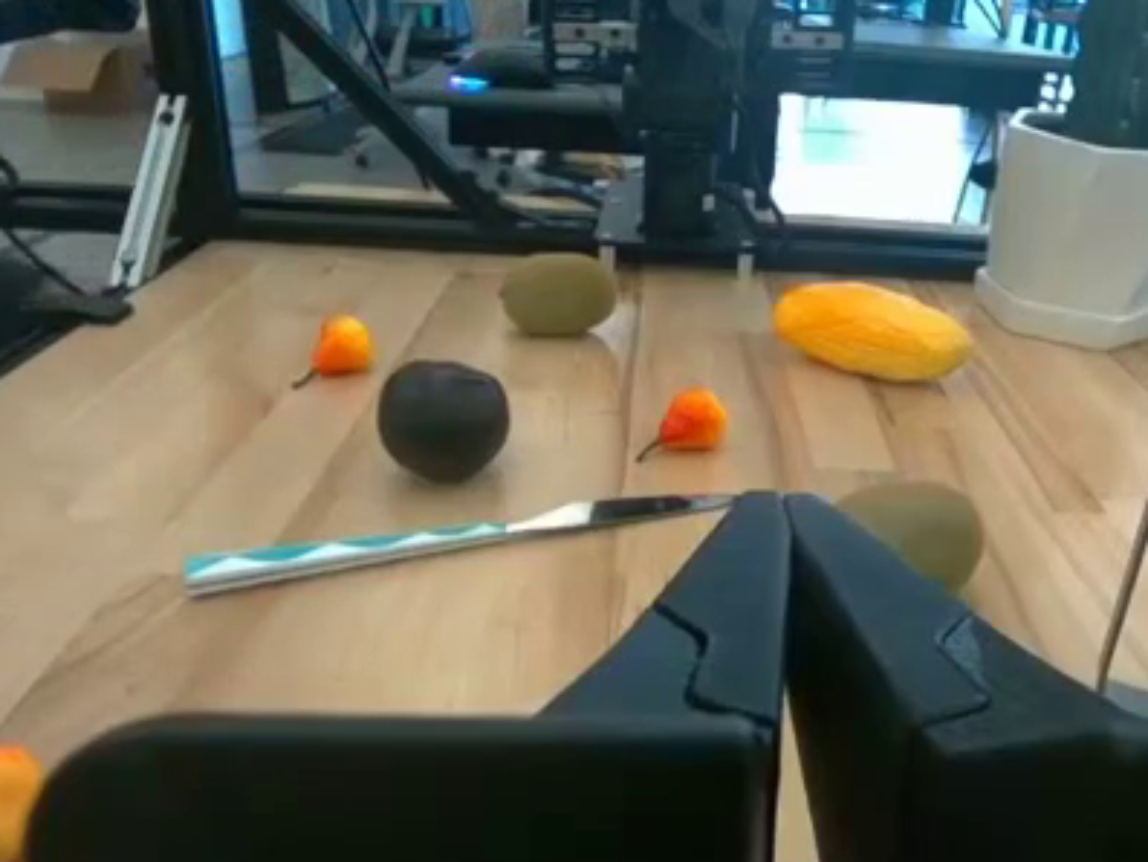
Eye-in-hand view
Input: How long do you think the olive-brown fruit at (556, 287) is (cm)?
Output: 7.0cm
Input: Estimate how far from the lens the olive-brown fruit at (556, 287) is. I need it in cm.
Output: 58.3cm
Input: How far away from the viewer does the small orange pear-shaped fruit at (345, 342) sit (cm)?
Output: 51.7cm
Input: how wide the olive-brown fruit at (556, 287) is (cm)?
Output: 4.9cm
